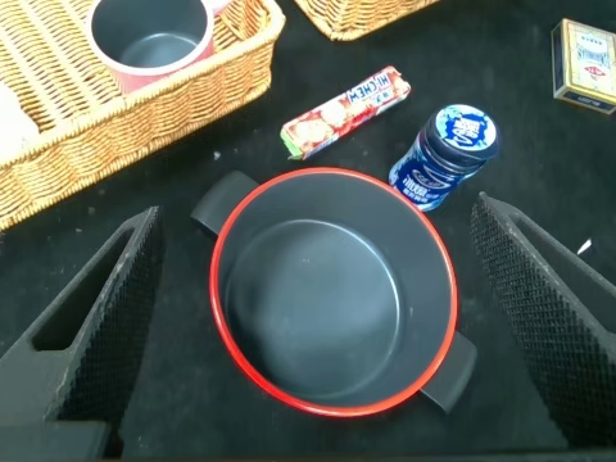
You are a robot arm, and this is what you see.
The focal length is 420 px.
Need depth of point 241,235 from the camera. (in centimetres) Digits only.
27.6

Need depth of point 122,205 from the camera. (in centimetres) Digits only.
29.7

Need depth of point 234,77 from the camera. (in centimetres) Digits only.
30.9

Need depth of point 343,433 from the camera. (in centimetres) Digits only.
27.2

